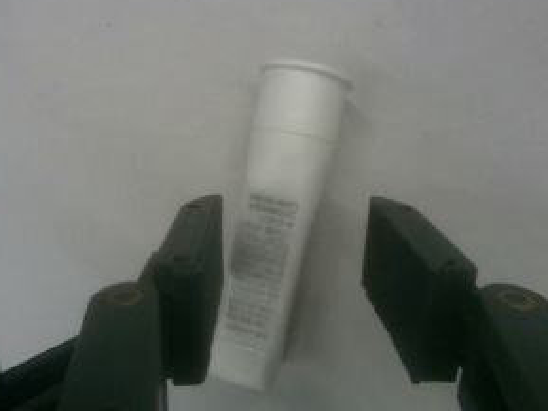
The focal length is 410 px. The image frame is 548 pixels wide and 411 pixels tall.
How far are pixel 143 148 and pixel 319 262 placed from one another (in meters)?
0.071

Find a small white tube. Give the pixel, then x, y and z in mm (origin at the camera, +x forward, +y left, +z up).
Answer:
(281, 247), at (110, -2, -11)

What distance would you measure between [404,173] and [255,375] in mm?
73

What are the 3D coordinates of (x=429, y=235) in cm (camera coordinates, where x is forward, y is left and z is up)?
(7.9, -2.9, -0.6)

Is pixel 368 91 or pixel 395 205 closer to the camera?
pixel 395 205

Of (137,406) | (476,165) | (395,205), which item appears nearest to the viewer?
(137,406)

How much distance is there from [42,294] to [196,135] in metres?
0.082

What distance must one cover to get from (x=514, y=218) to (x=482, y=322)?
6.8 cm

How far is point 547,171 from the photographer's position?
118mm

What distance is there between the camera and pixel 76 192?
0.146 m

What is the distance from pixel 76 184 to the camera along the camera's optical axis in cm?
14.6

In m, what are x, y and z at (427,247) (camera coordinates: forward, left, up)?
(0.075, -0.027, -0.007)

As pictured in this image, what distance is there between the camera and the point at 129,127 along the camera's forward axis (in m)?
0.142

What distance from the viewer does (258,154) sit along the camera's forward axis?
11.0 cm

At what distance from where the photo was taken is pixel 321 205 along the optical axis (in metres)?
0.130

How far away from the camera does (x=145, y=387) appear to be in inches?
1.91

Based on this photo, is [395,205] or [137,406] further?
[395,205]

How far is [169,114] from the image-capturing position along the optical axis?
139 millimetres
